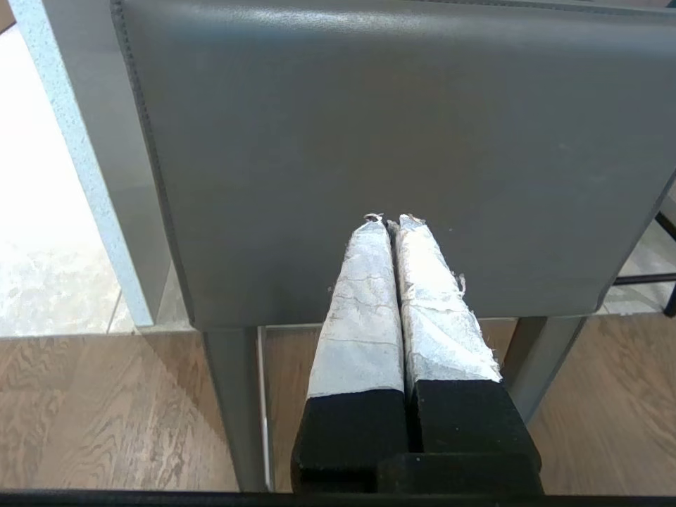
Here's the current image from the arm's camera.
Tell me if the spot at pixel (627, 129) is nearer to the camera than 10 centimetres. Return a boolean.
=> False
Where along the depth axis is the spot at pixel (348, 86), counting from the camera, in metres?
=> 0.26 metres
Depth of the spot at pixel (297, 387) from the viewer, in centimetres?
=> 97 centimetres
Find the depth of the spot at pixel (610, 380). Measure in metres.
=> 1.02 metres
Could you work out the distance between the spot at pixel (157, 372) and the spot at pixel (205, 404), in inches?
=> 5 inches
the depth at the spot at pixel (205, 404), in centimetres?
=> 93 centimetres
